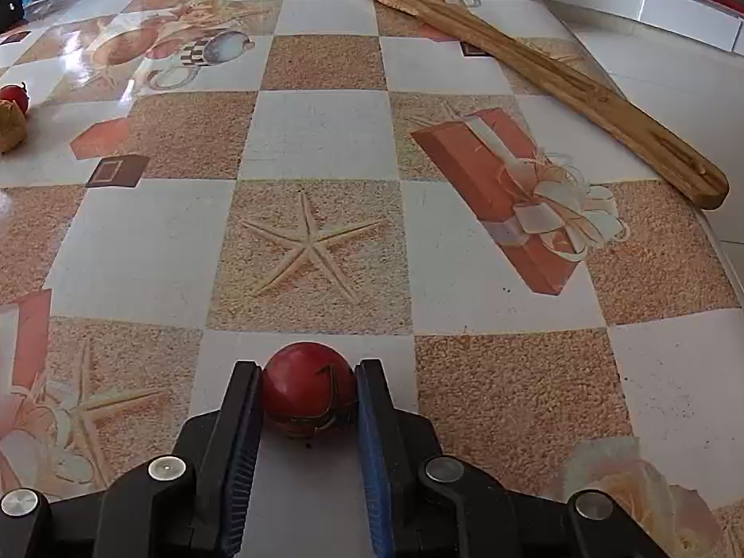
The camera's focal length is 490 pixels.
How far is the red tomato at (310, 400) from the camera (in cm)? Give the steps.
Real span: about 2.2 cm
Opposite edges: (292, 344), (321, 432)
Span in the image = sqrt((321 - 292)^2 + (432 - 344)^2) = 93 px
Distance = focal length * real span / span in the image = 490 * 2.2 / 93 = 11.6 cm
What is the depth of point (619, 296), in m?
0.138
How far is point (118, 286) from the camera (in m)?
0.151
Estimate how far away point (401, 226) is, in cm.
16.4
